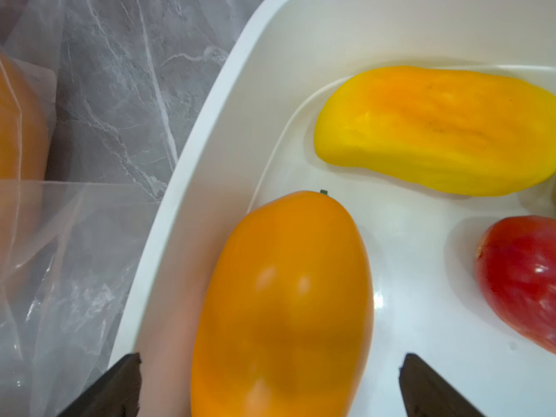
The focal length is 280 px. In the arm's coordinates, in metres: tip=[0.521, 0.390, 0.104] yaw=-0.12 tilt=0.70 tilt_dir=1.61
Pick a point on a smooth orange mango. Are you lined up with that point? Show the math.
Smooth orange mango: pixel (285, 323)
Spot straight below the gripper: (279, 352)
Gap right in the picture ≈ 0.003 m
Gap up in the picture ≈ 0.010 m
Picture right, in the arm's axes = (cos(yaw), sin(yaw)) = (cos(-0.12), sin(-0.12)) = (0.993, -0.120)
Picture up, in the arm's axes = (-sin(yaw), cos(yaw)) = (0.120, 0.993)
Move = gap right × picture right + gap up × picture up = 0.003 × (0.993, -0.120) + 0.010 × (0.120, 0.993) = (0.004, 0.010) m
New position = tip + move = (0.521, 0.390) + (0.004, 0.010) = (0.525, 0.400) m
Distance to move = √(0.004² + 0.010²) = 0.011 m
Lined up (within 0.02 m)? 0.011 < 0.02, so yes
